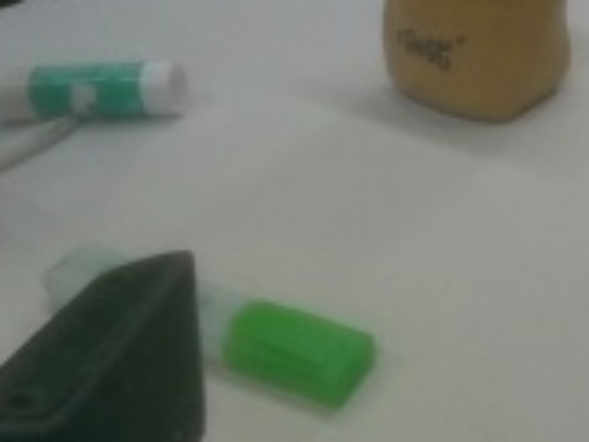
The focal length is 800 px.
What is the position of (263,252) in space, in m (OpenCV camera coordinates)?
(-0.010, 0.012, 0.296)

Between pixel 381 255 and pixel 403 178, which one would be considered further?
pixel 403 178

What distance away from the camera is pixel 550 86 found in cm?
34.4

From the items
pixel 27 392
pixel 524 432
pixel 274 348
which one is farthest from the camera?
pixel 274 348

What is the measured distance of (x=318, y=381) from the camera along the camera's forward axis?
225mm

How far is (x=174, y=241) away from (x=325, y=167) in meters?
0.070

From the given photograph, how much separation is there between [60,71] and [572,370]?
0.284 m

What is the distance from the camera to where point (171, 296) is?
9.1 cm

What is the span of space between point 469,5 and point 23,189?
20.3cm

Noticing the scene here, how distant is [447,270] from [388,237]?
0.097ft

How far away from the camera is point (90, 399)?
0.073 metres

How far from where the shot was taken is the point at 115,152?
37.5 cm

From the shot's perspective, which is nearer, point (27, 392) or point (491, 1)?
point (27, 392)

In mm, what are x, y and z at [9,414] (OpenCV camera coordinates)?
(-24, 16, 70)

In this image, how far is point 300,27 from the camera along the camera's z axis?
0.467 meters

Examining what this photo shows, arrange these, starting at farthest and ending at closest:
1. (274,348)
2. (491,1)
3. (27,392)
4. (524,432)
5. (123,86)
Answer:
(123,86) → (491,1) → (274,348) → (524,432) → (27,392)

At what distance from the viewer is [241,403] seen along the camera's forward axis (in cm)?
23.7

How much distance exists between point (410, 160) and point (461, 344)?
11.0 centimetres

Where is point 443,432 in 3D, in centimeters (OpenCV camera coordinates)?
(4.1, 5.8, 21.4)

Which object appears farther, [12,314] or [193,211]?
[193,211]

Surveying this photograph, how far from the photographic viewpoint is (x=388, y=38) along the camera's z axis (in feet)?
1.184

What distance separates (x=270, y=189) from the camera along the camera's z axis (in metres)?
0.330

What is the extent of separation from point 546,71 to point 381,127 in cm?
7.6
